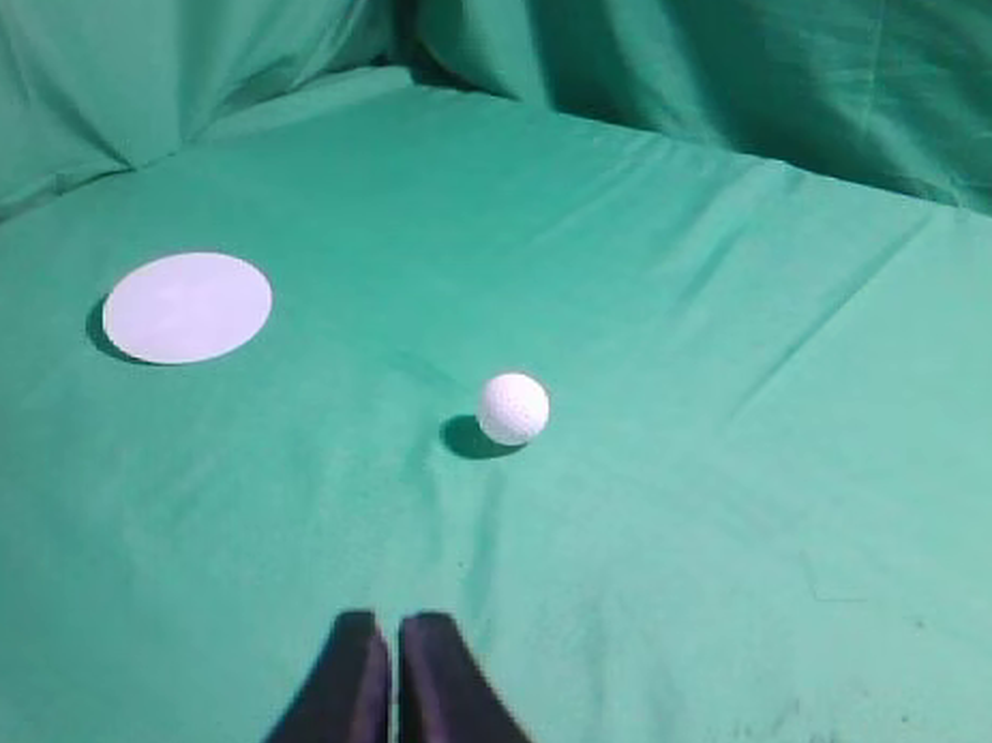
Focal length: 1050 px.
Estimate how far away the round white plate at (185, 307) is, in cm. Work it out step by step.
Physical size ≈ 12.4 cm
Opposite edges: (103, 308), (271, 308)
Size in the image = 271 − 103 = 168 px
Depth = focal length × physical size ÷ size in the image = 1050 × 12.4 ÷ 168 = 77.5 cm
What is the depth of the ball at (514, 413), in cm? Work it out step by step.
Physical size ≈ 4.0 cm
Opposite edges: (514, 373), (514, 444)
Size in the image = 444 − 373 = 71 px
Depth = focal length × physical size ÷ size in the image = 1050 × 4.0 ÷ 71 = 59.2 cm
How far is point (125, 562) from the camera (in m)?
0.56
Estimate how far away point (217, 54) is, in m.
0.97
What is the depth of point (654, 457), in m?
0.58
